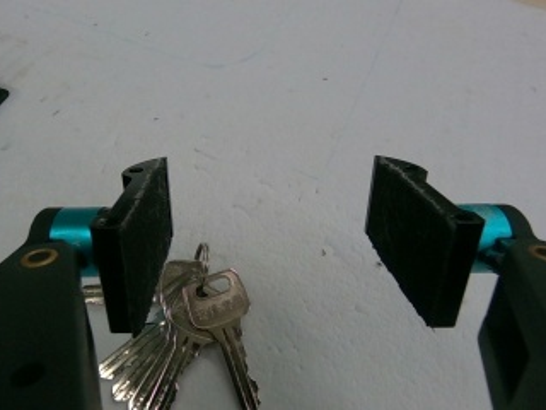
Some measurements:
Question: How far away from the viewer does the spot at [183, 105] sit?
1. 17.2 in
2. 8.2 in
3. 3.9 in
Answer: 2

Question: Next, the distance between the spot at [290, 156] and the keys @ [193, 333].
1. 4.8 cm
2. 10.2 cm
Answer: 2

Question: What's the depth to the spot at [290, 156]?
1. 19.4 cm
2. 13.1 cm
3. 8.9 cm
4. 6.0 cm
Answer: 1

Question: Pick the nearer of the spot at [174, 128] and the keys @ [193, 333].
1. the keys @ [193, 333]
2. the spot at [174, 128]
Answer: 1

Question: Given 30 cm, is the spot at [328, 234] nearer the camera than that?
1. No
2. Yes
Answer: 2

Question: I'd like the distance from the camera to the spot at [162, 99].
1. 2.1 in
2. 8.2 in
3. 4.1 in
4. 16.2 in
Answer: 2

